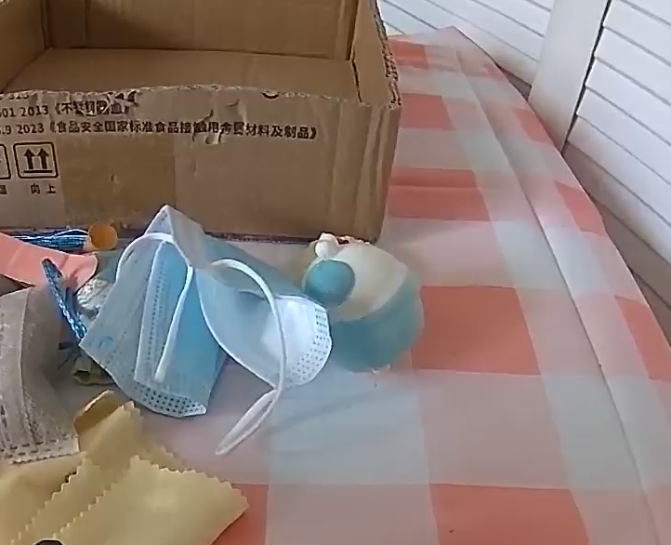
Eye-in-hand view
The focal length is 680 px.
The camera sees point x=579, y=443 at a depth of 10.0 in.
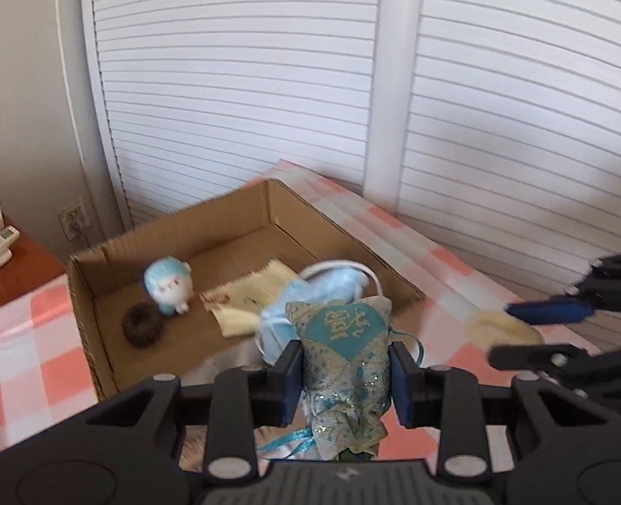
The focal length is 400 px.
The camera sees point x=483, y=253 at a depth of 20.3 in.
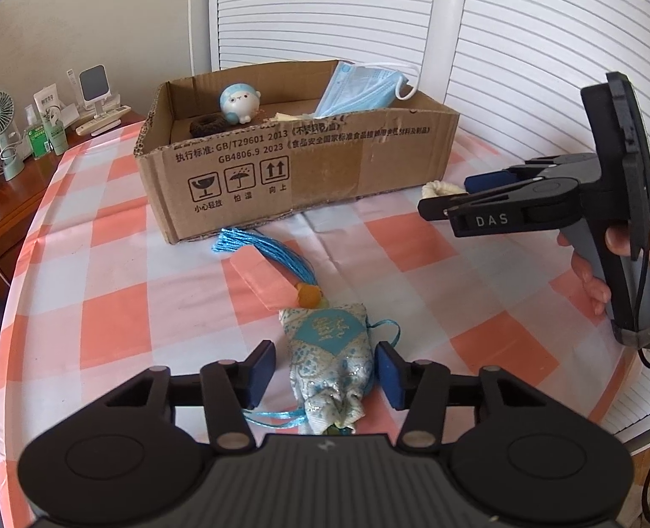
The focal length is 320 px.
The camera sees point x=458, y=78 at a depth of 15.7 in.
